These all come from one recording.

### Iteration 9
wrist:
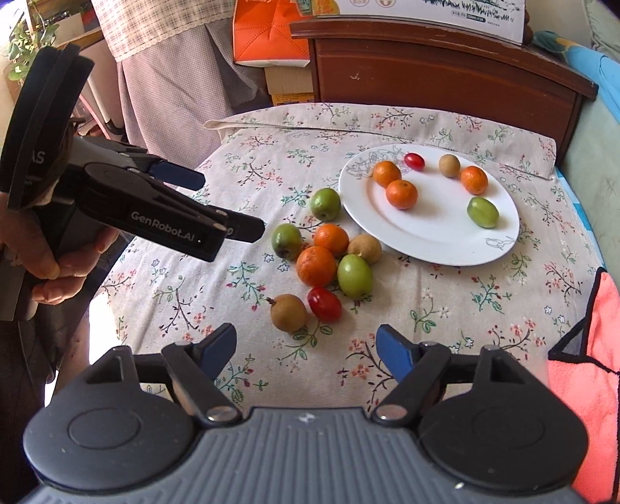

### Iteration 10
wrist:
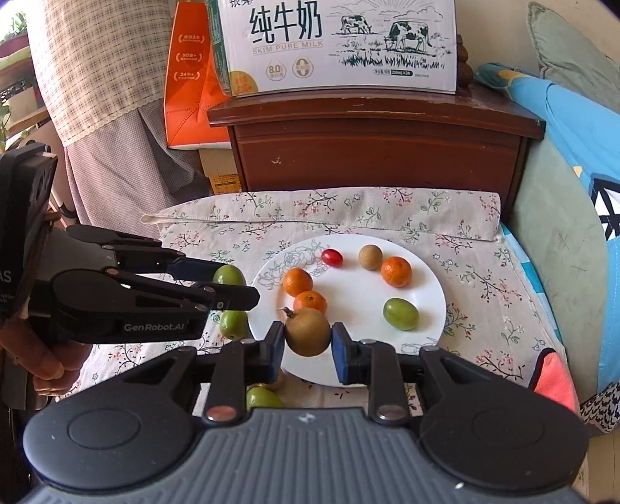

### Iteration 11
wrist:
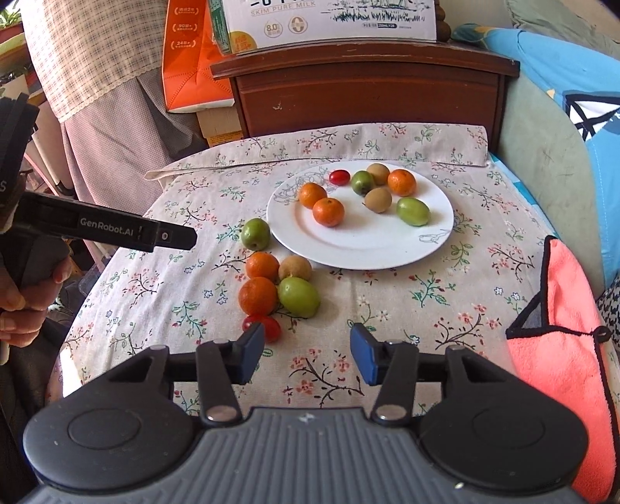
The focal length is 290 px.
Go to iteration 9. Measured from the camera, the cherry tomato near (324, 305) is 20.7 centimetres away.
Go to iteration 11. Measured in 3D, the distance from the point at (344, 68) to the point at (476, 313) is 37.2 centimetres.
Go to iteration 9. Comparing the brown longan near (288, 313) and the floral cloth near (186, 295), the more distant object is the floral cloth.
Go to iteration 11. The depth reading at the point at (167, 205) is 38.7 centimetres.
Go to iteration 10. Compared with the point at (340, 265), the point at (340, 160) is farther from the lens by 6.1 centimetres.
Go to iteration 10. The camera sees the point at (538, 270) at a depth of 29.9 centimetres.
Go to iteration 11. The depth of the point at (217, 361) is 7.9 centimetres.
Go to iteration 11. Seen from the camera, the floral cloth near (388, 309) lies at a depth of 22.2 centimetres.
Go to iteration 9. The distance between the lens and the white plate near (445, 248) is 23.6 centimetres.
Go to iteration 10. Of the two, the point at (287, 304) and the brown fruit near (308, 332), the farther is the point at (287, 304).
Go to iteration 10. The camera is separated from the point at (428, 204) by 37.1 centimetres.
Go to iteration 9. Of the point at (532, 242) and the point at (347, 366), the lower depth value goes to the point at (347, 366).
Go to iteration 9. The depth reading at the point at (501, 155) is 33.8 centimetres.
